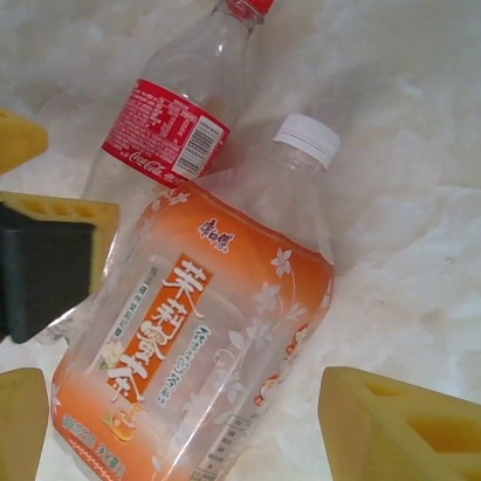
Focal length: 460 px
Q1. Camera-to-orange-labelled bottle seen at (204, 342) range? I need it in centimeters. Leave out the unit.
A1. 19.9

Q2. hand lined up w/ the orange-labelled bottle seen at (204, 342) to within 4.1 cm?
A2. no

